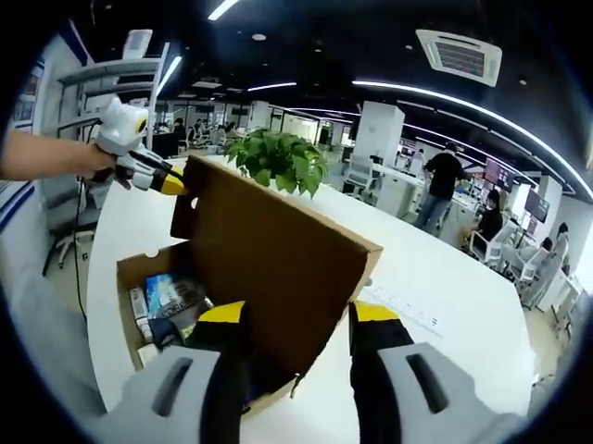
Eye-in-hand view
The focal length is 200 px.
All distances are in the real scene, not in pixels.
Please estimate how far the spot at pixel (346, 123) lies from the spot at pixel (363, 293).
Approx. 6.22 meters.
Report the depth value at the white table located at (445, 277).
Approx. 0.48 meters.
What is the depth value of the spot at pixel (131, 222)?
Approx. 0.47 meters.
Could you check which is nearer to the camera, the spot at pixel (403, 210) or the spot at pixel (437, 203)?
The spot at pixel (437, 203).
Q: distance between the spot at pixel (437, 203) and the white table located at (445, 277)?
Approx. 2.21 meters.
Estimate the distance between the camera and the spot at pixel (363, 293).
Approx. 0.41 meters.
